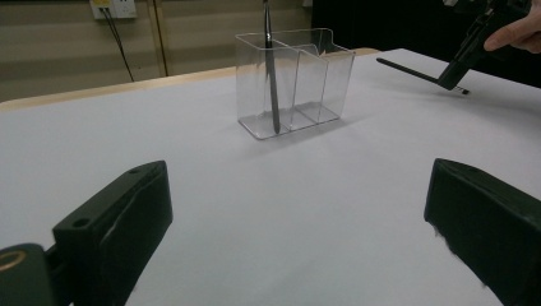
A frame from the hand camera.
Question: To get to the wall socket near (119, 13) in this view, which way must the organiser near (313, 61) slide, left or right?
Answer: left

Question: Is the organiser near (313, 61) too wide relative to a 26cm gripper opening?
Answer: nope

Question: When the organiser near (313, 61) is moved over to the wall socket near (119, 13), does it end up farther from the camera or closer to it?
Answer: farther

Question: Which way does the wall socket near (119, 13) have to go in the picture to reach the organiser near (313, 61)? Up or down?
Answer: down

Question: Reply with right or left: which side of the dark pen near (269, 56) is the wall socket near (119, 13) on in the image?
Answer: left

